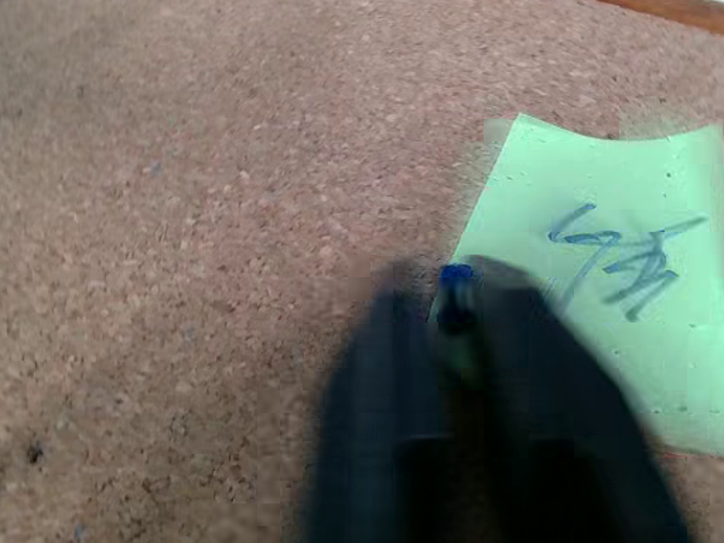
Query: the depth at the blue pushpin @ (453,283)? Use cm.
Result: about 9.6cm
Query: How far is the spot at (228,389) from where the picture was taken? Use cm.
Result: about 9.9cm
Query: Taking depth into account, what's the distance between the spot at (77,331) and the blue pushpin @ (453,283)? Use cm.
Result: about 7.2cm
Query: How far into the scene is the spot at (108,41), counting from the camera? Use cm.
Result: about 18.1cm
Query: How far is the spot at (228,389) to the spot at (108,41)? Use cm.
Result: about 13.9cm
